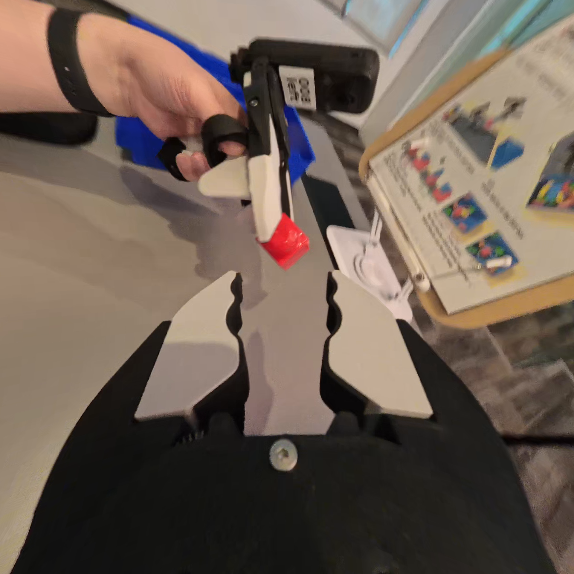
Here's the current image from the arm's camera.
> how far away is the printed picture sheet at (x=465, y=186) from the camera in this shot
approx. 32.0 cm
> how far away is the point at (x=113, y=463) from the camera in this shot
approx. 5.2 cm
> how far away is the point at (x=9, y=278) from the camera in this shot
approx. 23.3 cm
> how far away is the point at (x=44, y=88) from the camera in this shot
approx. 19.1 cm
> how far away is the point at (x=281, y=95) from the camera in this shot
approx. 22.0 cm
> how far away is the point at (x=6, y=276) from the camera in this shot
approx. 23.2 cm
